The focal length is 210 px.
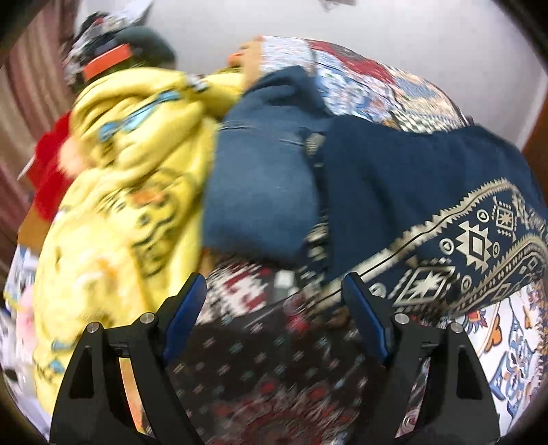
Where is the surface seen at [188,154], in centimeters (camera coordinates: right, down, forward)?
(-8.3, -6.4, 18.5)

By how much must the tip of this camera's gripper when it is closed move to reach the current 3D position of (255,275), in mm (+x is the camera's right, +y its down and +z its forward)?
(-15, 8, 30)

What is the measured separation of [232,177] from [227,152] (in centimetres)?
3.1

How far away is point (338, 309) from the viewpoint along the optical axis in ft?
0.396

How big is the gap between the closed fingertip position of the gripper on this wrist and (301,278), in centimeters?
2.9

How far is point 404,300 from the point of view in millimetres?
108

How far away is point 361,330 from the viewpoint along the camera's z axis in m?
0.077

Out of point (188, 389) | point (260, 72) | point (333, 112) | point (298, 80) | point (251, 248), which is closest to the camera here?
point (188, 389)

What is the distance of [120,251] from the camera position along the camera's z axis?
0.424ft

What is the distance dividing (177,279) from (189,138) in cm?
14.1

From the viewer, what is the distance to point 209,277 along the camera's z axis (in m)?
0.165

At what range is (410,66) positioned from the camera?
81.1cm

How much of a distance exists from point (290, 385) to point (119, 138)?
252 millimetres

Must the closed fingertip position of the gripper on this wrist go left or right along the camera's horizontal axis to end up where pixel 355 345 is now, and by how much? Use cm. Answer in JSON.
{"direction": "right", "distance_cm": 4.9}

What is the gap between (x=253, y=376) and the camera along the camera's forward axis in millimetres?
99

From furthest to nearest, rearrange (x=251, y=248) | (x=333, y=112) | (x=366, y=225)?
(x=333, y=112) > (x=251, y=248) > (x=366, y=225)

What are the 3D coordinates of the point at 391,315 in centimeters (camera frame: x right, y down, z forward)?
(4.8, 3.9, 7.0)

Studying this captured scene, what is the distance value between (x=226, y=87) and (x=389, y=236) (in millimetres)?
279

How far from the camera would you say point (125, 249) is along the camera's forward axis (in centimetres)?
13.2

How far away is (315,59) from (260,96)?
0.188 m

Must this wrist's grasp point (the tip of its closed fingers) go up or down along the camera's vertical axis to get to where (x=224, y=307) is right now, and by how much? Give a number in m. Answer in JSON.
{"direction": "down", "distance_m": 0.029}

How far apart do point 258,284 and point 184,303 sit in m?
0.081

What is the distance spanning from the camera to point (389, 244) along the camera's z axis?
125mm

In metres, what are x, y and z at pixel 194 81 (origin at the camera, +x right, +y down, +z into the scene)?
(-0.098, -0.171, 0.203)

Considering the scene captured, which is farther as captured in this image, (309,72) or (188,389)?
(309,72)

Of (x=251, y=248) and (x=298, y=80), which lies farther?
(x=298, y=80)

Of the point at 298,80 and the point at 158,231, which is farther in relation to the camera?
the point at 298,80
